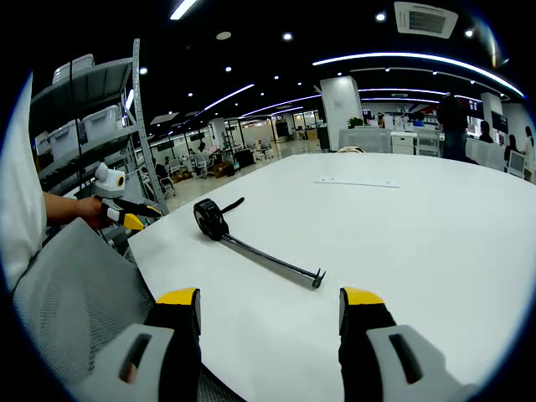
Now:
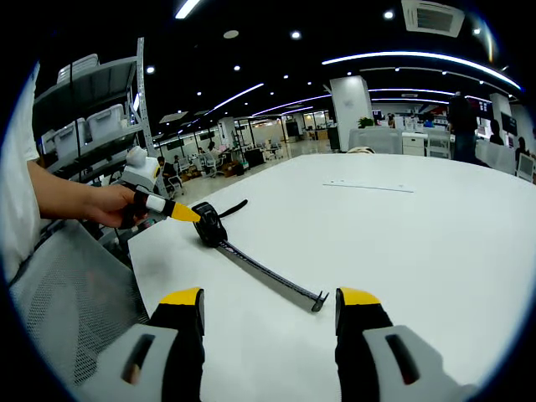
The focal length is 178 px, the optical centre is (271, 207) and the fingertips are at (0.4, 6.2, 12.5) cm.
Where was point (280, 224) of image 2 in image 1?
[277, 218]
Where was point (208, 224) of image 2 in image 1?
[211, 218]
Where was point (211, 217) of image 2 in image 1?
[214, 212]
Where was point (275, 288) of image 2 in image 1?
[277, 272]
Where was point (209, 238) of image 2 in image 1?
[212, 232]
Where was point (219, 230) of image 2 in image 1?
[221, 225]
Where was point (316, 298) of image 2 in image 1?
[315, 275]
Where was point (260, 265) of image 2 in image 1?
[262, 254]
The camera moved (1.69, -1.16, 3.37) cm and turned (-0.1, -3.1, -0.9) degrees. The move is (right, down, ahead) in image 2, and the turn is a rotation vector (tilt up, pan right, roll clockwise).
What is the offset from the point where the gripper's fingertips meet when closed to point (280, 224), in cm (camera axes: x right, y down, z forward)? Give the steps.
Same point in image 1: (277, 218)
Lens distortion: small
With the camera's turn undone = (277, 218) rotated by (0.1, 3.1, 0.9) degrees = (286, 218)
Shift in x = 286 - 280 = 6 px, too small to triangulate
Depth ≈ 38.6 cm
Right of the camera ≈ 2.2 cm
Down from the camera ≈ 3.6 cm
From the fingertips = (right, down, depth) - fingertips = (2.2, 3.6, 38.6) - (0.4, 6.2, 12.5) = (1.8, -2.6, 26.1) cm
Would the fingertips close on that exact spot? no
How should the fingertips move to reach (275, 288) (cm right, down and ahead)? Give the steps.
Same point in image 1: (277, 272)
Lens distortion: too large to triangulate
Depth ≈ 22.2 cm
Right of the camera ≈ 0.7 cm
Down from the camera ≈ 10.9 cm
From the fingertips = (right, down, depth) - fingertips = (0.7, 10.9, 22.2) - (0.4, 6.2, 12.5) = (0.3, 4.7, 9.7) cm
Would the fingertips close on that exact spot? no
